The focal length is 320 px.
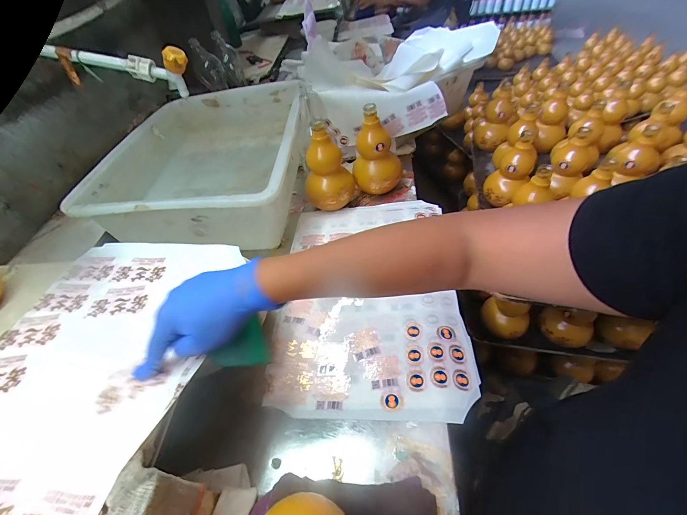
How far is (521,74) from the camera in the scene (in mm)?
1430

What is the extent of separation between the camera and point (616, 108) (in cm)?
81.8

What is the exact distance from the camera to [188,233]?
1.837ft

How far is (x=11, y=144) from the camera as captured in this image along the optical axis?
2.300ft

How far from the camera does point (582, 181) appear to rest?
620 mm

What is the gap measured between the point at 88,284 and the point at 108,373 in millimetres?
159

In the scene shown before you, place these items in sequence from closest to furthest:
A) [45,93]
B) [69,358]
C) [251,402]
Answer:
[69,358]
[251,402]
[45,93]

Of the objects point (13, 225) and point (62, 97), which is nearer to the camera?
point (13, 225)

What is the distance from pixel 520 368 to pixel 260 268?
82.0 centimetres

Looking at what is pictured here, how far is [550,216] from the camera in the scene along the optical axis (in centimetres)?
26.1

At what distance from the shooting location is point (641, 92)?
4.264ft

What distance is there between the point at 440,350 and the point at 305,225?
36.0cm

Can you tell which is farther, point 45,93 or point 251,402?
point 45,93

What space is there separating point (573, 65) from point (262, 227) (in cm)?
168.5

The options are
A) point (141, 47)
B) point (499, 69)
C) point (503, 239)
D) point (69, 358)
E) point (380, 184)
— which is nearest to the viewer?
point (503, 239)

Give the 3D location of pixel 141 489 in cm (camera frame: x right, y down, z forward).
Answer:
(-15.1, 17.4, 24.0)

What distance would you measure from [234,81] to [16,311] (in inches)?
37.83

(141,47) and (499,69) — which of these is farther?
(499,69)

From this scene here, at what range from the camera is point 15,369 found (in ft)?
1.157

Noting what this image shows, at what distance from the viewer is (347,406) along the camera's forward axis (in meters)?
0.411

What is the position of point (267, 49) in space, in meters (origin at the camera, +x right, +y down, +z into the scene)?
(-0.313, -0.854, 1.323)

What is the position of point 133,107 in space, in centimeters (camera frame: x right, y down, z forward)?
(-68.4, -48.8, 104.5)

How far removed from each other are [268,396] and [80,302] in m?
0.268
